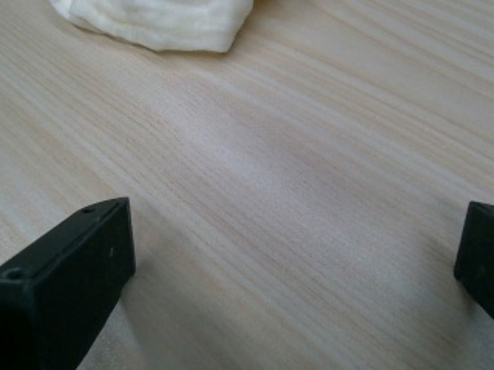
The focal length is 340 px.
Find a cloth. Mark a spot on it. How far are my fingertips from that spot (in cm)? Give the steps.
Where the fingertips would meet: at (286, 204), depth ≈ 11.2 cm
Cloth: at (158, 19), depth ≈ 13.5 cm
Ahead = object depth - fingertip depth = 13.5 - 11.2 = 2.3 cm
Right of the fingertips ≈ -5.0 cm
Down from the fingertips ≈ -7.3 cm
Straight-line distance = √(ahead² + right² + down²) = √(2.3² + (-5.0)² + (-7.3)²) = 9.1 cm
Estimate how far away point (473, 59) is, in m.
0.14
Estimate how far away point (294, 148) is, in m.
0.12
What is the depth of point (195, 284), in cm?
9.5
